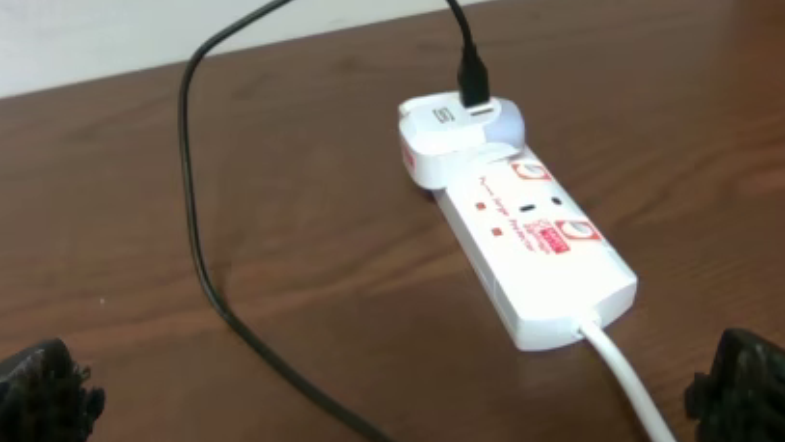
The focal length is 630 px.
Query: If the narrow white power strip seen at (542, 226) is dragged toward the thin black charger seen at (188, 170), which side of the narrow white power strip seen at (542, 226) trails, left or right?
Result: Right.
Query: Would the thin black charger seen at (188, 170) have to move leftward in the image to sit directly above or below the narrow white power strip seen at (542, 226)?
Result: No.
